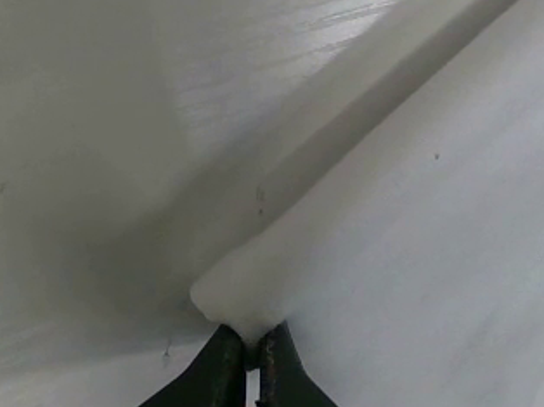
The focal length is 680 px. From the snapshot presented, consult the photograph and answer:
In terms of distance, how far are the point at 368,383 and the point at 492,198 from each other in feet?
0.190

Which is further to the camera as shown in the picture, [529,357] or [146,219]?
[529,357]

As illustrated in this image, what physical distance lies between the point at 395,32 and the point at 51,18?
0.059 metres

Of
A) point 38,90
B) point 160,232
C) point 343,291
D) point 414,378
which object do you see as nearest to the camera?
point 38,90

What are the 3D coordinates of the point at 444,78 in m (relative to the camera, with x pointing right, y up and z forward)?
(0.033, 0.024, 0.130)

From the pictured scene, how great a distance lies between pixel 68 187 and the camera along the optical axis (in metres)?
0.118

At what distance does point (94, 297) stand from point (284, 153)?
0.046m

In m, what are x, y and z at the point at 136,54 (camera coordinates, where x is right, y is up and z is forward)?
(-0.022, 0.023, 0.110)

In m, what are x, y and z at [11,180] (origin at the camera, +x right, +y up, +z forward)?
(-0.043, 0.004, 0.114)

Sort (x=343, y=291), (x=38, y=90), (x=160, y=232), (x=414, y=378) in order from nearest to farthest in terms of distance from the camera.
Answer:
1. (x=38, y=90)
2. (x=160, y=232)
3. (x=343, y=291)
4. (x=414, y=378)

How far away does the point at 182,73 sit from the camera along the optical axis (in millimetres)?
114

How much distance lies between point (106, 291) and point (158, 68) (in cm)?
4.6

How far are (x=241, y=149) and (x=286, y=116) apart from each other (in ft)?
0.033

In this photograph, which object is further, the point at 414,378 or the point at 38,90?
the point at 414,378

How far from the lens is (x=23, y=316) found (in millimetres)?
129

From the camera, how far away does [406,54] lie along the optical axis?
12.7 centimetres

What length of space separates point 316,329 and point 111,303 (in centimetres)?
4.7

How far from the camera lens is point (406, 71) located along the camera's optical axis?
129 millimetres

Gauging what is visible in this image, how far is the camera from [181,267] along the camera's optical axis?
13.6 cm

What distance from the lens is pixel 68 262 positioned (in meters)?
0.126

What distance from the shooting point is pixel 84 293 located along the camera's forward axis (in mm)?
131

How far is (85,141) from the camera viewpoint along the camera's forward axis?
11.5 cm
